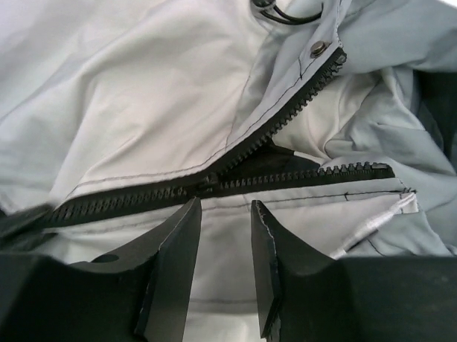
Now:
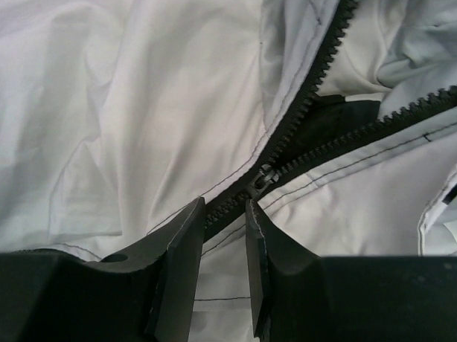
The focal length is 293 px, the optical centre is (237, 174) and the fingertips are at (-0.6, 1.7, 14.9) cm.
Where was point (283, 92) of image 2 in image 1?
[253, 120]
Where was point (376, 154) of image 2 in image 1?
[305, 198]
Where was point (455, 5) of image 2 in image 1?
[394, 113]
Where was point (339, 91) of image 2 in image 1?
[290, 146]
